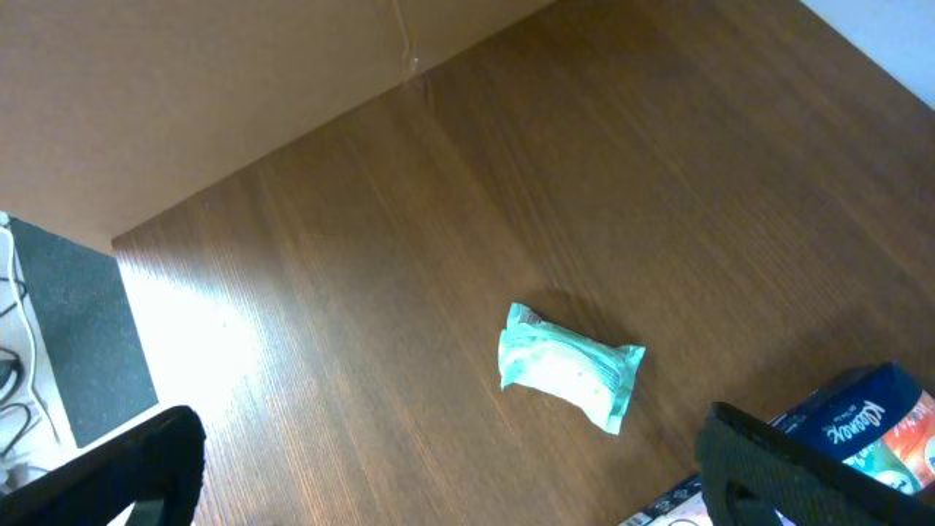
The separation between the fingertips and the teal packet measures 0.308 meters.
